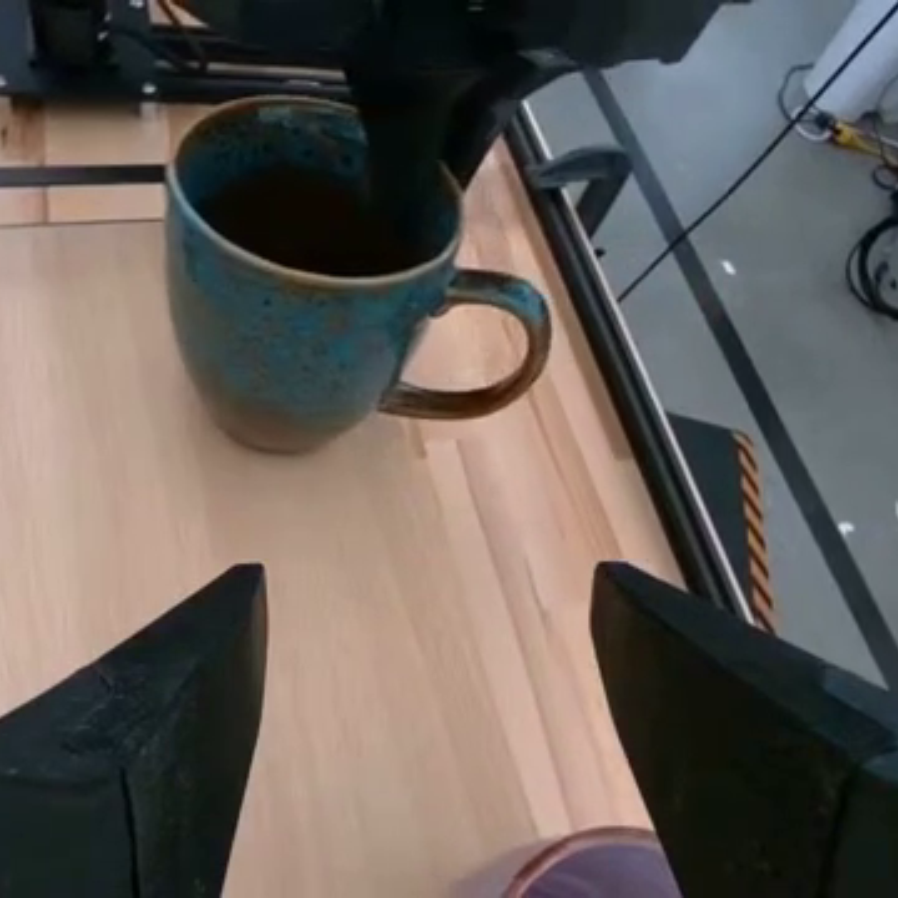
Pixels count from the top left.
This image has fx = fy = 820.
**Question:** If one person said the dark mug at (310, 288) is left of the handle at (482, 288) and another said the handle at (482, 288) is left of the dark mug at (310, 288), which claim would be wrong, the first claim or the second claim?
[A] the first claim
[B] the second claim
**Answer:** B

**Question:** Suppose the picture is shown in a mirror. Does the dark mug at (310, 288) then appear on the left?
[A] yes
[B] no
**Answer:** B

